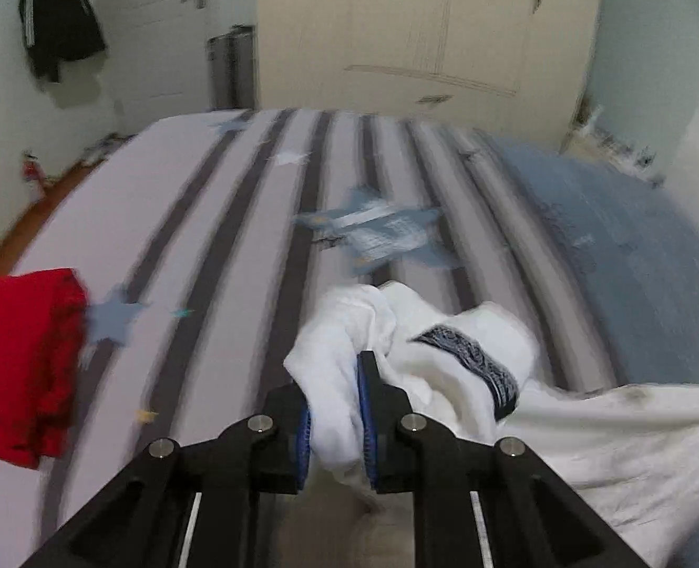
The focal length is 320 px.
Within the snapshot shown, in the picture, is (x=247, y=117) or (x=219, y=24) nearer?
(x=247, y=117)

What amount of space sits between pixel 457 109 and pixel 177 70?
5.475ft

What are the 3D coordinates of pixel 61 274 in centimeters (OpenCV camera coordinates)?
(-35.2, -0.9, 28.2)

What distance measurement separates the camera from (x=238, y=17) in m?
1.308

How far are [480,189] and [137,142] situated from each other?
82.6 cm

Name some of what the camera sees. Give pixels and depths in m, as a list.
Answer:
- bed (239, 225): 0.447 m

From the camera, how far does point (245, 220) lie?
0.454 m

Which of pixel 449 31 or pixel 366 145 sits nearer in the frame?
pixel 366 145

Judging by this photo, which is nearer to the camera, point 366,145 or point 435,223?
point 435,223

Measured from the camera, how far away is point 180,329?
1.063 ft

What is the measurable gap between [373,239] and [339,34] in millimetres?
1160

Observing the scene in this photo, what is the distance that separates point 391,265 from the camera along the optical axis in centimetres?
41.2

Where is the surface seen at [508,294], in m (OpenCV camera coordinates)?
(0.212, 0.015, 0.397)

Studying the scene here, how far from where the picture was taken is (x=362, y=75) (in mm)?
1186

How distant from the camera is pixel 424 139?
0.697m

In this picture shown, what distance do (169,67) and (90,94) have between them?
24.75 inches

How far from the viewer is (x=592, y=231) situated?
1.765ft

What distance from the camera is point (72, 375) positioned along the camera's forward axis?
9.81 inches
